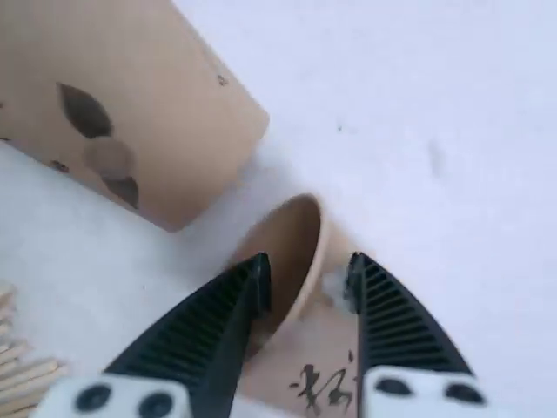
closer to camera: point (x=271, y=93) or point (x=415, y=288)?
Point (x=271, y=93)
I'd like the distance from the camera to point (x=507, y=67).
13.2 cm
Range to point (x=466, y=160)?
14.8 cm
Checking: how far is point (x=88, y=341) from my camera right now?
21.2 cm
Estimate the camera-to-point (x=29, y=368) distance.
22.0 cm
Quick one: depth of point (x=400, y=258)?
17.1 cm
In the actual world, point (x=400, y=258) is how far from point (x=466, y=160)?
4.9 cm
